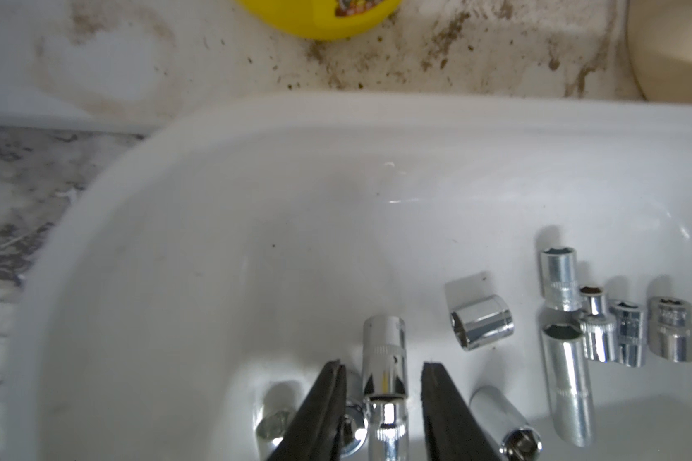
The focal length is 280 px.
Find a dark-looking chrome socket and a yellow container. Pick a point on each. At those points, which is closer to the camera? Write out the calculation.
Dark-looking chrome socket: at (482, 322), depth ~ 11.7 cm
Yellow container: at (319, 1), depth ~ 6.8 cm
Compare the depths: 6.8 < 11.7
Closer to the camera: yellow container
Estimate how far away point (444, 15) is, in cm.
10.4
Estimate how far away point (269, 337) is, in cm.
11.0
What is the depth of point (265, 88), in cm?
9.3
